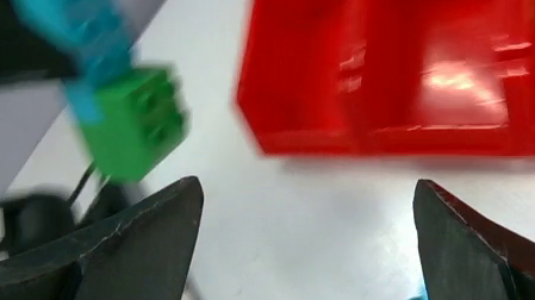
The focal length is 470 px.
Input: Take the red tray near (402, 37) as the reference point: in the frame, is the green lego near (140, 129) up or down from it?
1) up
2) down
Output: 2
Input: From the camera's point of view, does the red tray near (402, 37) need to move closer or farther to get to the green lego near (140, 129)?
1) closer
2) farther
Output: 1
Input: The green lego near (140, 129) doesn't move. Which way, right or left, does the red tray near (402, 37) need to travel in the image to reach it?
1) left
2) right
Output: 1
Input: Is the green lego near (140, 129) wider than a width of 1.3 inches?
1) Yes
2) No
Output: 1
